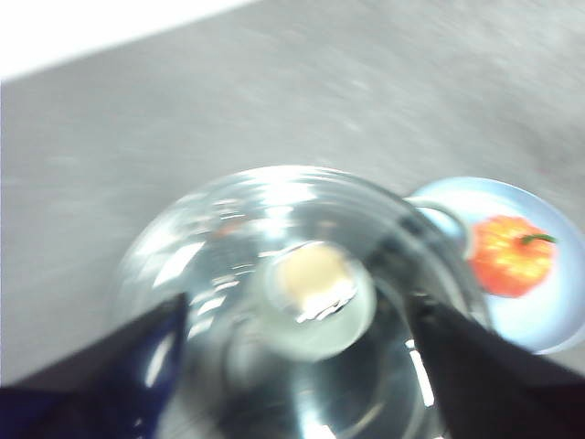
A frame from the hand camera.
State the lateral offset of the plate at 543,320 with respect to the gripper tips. right: 9.5 inches
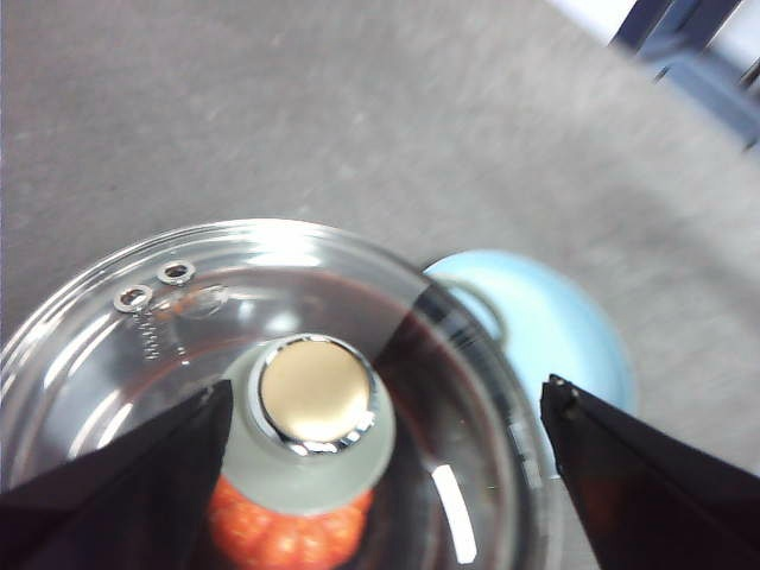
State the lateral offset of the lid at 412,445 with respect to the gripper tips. right: 0.5 inches
